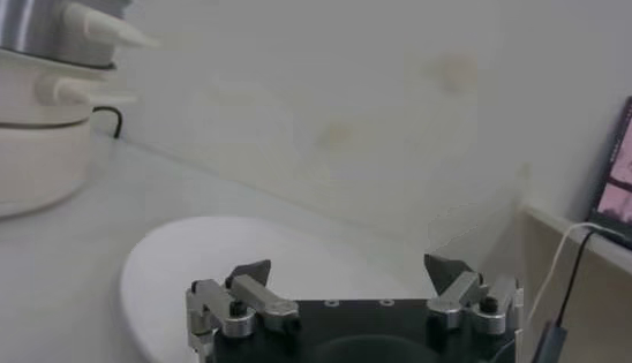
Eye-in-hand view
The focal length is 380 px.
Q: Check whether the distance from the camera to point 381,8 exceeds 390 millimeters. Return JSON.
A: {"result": true}
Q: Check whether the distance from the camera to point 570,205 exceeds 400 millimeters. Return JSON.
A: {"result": true}
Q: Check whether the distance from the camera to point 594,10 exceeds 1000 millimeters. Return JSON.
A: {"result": false}
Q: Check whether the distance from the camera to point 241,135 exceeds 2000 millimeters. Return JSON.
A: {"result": false}
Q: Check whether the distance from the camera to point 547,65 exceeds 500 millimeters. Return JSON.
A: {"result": true}
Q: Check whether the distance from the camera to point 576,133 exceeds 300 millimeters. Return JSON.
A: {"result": true}
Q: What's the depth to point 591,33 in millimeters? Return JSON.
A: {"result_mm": 659}
